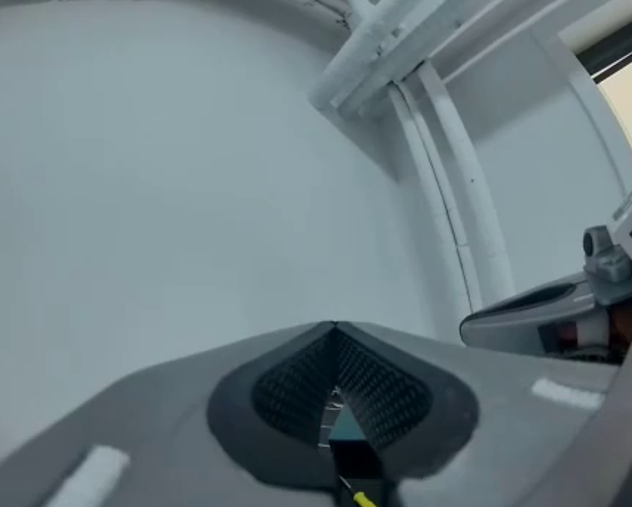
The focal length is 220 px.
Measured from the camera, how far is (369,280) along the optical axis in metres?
0.970

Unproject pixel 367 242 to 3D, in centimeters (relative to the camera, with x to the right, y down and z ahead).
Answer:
(23.6, -4.8, 100.1)

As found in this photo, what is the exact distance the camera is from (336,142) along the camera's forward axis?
1015 millimetres

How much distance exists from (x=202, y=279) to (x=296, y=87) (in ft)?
3.317

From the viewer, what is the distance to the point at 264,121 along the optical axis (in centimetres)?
82.7

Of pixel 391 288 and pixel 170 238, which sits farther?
pixel 391 288

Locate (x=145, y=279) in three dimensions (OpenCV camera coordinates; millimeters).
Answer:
(-488, 90, 566)

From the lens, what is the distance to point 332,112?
104.0 centimetres

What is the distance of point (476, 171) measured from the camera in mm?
670

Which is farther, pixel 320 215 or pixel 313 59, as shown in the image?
pixel 313 59

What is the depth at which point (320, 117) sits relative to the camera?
0.992 m

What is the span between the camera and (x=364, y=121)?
3.826 feet

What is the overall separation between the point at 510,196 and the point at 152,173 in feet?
4.432

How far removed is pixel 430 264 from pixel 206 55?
1.530 meters

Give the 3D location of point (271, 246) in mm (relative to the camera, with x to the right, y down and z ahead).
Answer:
(-155, -21, 777)

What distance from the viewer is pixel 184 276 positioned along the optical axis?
62.4 centimetres

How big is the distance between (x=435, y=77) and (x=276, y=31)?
3.324ft

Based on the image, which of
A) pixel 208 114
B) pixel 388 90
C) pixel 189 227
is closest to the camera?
pixel 189 227

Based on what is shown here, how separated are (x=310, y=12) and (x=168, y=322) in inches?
80.03

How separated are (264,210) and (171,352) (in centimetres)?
54.3

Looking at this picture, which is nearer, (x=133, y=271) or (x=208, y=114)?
(x=133, y=271)

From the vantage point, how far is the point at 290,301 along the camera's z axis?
78.1 cm

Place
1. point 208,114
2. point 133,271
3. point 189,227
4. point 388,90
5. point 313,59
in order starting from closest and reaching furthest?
point 133,271 < point 189,227 < point 208,114 < point 388,90 < point 313,59
